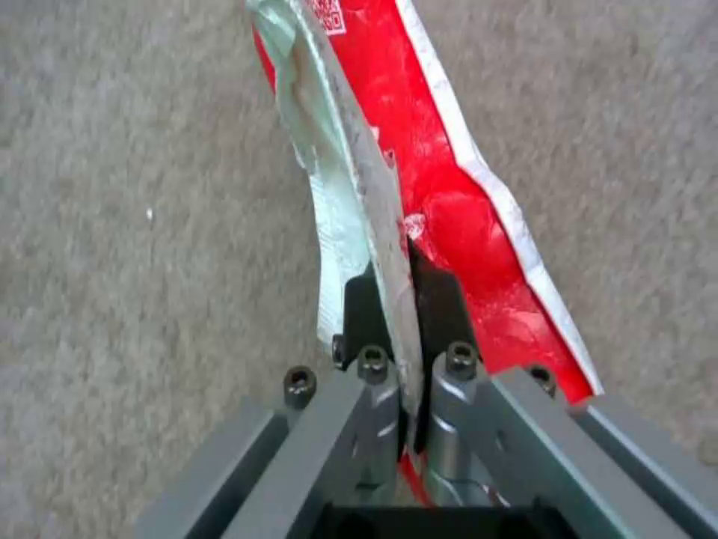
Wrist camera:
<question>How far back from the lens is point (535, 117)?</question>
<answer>About 15.5 centimetres</answer>
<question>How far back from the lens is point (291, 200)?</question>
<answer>About 15.9 centimetres</answer>
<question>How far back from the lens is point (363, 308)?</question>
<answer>About 10.9 centimetres</answer>
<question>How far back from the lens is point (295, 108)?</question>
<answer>About 13.5 centimetres</answer>
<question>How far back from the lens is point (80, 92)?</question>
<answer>About 17.5 centimetres</answer>
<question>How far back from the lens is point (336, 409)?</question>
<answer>About 7.7 centimetres</answer>
